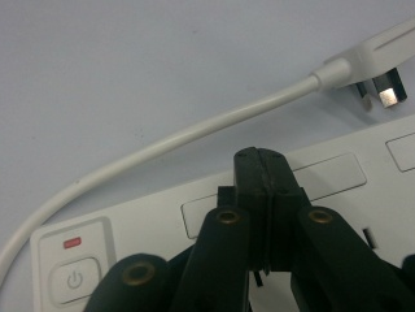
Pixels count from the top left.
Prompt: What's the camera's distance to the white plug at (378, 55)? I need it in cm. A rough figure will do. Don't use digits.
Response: Twelve centimetres.

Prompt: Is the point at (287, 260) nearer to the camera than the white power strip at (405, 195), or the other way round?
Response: The point at (287, 260).

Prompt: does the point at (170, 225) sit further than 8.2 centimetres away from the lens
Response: Yep.

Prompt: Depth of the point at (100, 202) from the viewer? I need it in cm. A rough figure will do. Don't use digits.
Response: Fifteen centimetres.

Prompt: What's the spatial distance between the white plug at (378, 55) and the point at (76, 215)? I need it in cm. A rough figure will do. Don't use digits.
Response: Sixteen centimetres.

